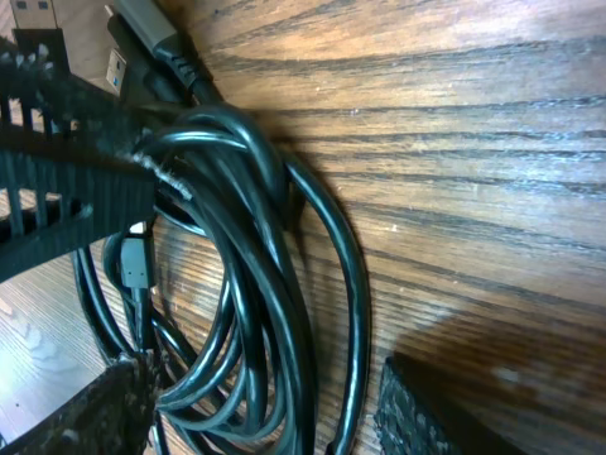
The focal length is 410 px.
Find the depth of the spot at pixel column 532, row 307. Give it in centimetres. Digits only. 7.7
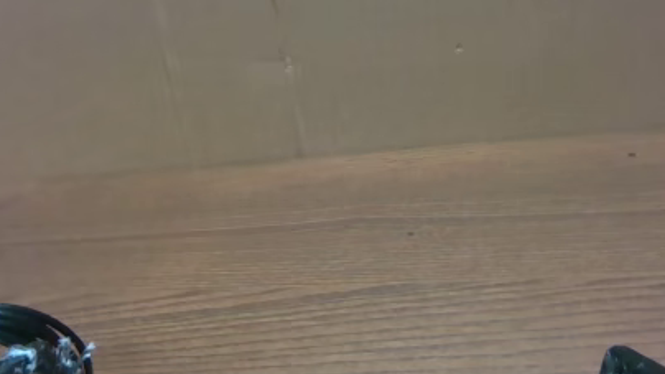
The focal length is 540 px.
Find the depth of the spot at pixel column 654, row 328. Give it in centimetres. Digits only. 32.6
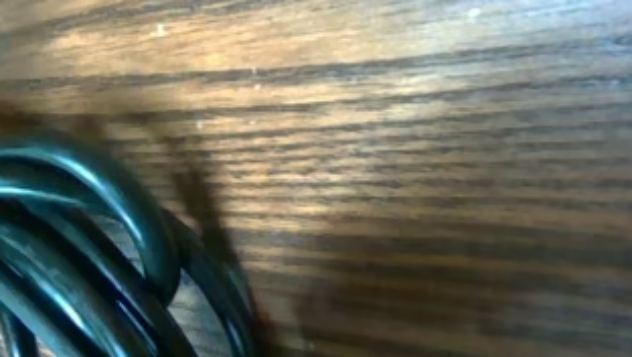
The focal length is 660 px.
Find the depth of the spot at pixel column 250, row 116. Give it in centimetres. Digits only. 8.6
